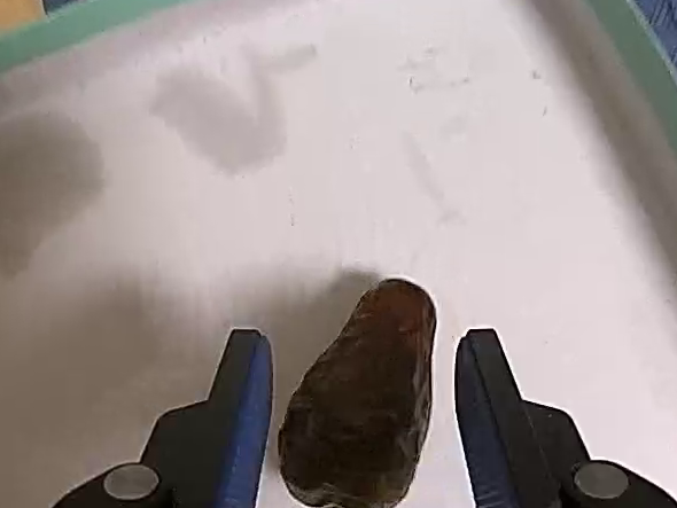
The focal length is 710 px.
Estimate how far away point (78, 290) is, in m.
0.180
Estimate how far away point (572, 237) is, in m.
0.176
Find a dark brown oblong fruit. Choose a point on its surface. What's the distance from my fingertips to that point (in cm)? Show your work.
Where the fingertips would meet: pixel (363, 362), depth ≈ 12.9 cm
Dark brown oblong fruit: pixel (357, 420), depth ≈ 13.2 cm
Forward = object depth − fingertip depth = 13.2 − 12.9 = 0.3 cm
Right of the fingertips ≈ -0.1 cm
Down from the fingertips ≈ 1.3 cm
Straight-line distance = √(forward² + right² + down²) = √(0.3² + (-0.1)² + 1.3²) = 1.3 cm
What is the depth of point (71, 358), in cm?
17.3
